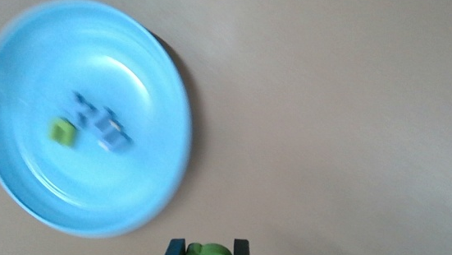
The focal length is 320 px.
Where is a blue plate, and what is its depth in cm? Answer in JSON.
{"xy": [29, 56], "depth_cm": 28.1}
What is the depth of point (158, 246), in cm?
30.0
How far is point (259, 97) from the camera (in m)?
0.26
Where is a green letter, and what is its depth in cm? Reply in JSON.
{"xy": [63, 132], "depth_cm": 29.3}
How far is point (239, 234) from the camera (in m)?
0.28
